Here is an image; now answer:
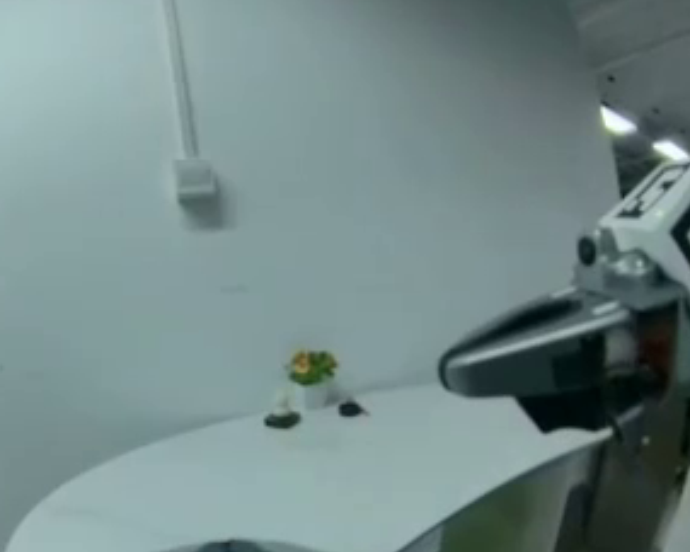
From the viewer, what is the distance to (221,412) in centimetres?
77.4

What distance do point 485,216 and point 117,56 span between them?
1.091m

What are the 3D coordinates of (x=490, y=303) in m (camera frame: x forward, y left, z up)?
(1.191, -0.452, -0.074)

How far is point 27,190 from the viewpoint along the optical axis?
0.604 metres

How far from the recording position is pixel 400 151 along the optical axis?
1.058 metres

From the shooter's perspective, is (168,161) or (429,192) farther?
(429,192)

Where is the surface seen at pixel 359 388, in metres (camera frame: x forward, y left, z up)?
(0.954, -0.047, -0.289)

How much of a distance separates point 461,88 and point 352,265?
71.6 cm

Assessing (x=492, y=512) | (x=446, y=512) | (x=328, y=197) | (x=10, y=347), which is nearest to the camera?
(x=446, y=512)

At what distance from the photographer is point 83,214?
2.173 ft

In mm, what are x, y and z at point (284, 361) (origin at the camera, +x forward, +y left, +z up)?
(859, 138, -204)

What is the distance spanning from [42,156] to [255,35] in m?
0.607

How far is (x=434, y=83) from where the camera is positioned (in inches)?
45.25

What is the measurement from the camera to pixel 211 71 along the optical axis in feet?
2.715

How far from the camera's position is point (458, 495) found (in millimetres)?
466

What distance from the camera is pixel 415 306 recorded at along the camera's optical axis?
41.30 inches

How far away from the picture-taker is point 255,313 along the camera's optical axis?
833 millimetres

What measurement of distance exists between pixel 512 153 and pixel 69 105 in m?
1.302

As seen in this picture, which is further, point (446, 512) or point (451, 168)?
point (451, 168)

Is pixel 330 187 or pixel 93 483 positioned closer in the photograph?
pixel 93 483

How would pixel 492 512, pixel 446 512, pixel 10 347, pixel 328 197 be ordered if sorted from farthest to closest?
pixel 328 197, pixel 492 512, pixel 10 347, pixel 446 512

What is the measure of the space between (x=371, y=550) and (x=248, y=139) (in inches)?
33.42

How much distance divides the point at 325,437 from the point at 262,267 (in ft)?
1.337
